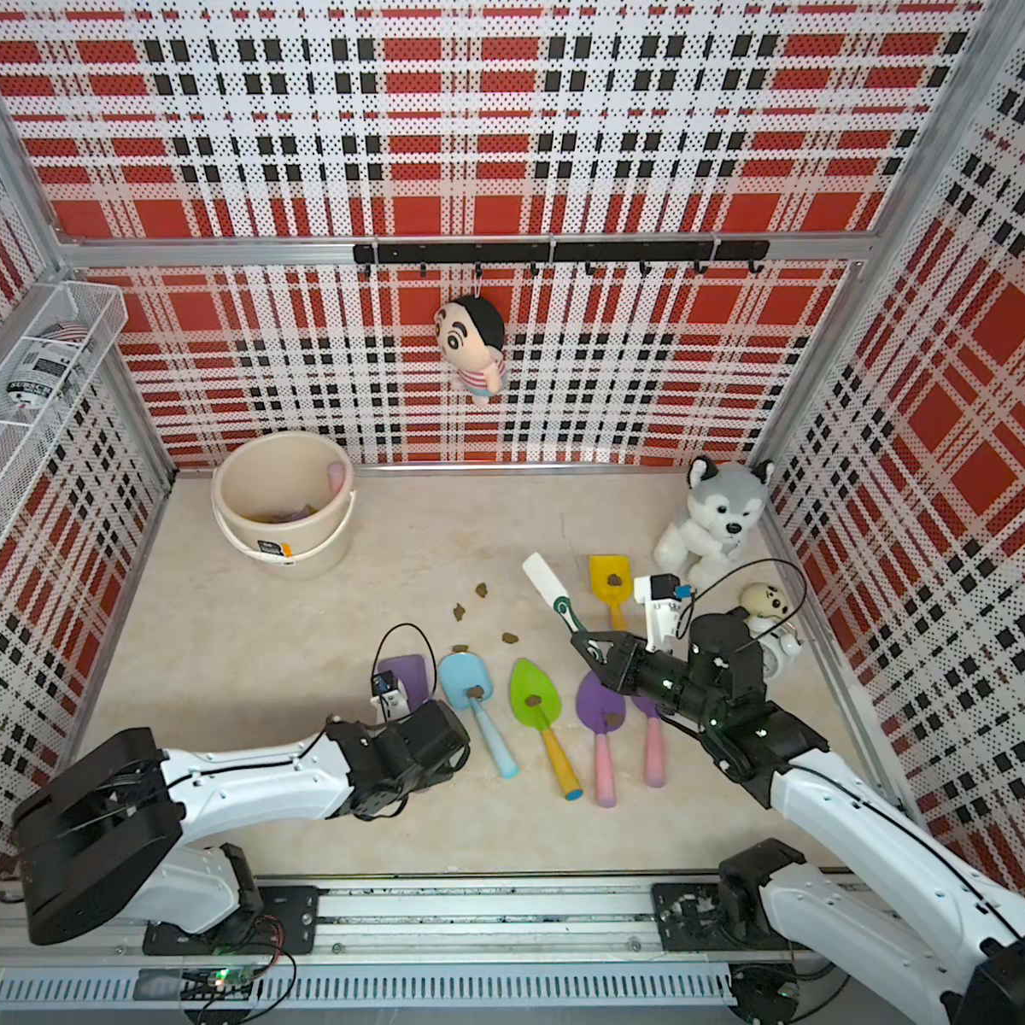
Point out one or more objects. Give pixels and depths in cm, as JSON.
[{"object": "cartoon boy plush doll", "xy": [470, 331], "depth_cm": 92.0}, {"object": "green pointed trowel yellow handle", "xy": [534, 692], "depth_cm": 93.8}, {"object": "can on shelf", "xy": [40, 373], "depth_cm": 78.0}, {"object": "cream plastic bucket", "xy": [269, 488], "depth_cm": 100.4}, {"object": "black hook rail", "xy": [477, 251], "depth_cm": 90.2}]
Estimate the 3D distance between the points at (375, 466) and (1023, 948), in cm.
111.2
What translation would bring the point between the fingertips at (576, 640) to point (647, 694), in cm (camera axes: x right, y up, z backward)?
5.9, -4.4, 9.7
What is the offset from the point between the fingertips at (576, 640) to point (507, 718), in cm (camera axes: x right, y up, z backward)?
-7.4, -13.7, -12.0
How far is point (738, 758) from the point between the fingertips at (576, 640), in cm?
24.7
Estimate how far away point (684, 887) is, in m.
0.77
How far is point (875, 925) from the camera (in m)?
0.54
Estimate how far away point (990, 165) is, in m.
0.76
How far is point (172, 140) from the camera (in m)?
0.81
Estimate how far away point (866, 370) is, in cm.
97.4
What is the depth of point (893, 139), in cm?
82.2
